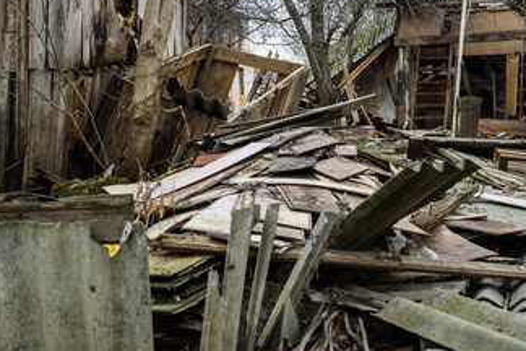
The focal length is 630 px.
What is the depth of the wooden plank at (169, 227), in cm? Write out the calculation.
Edge pixels: (148, 240), (197, 210)
Real size ≈ 40.8 cm
Apparent size = sqrt((197 - 148)^2 + (240 - 210)^2) = 57 px
Depth = focal length * real size / apparent size = 630 * 40.8 / 57 = 450.9 cm
